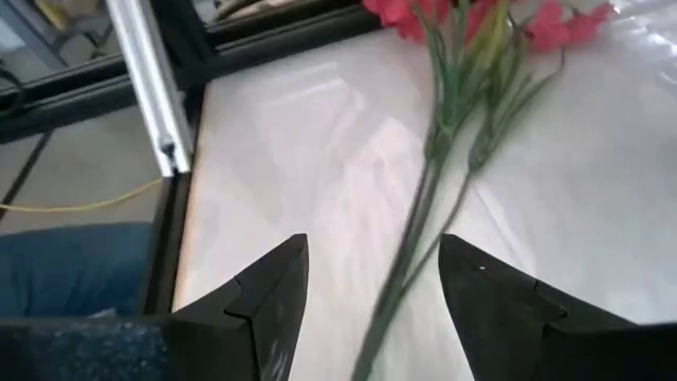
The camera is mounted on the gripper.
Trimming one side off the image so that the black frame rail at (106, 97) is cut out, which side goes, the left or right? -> left
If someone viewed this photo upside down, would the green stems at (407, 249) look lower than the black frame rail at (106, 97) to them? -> no
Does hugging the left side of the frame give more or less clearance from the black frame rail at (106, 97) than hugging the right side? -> less
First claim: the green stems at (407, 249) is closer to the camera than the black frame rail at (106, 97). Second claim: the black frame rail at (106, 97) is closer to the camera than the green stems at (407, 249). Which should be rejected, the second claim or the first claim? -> the second claim
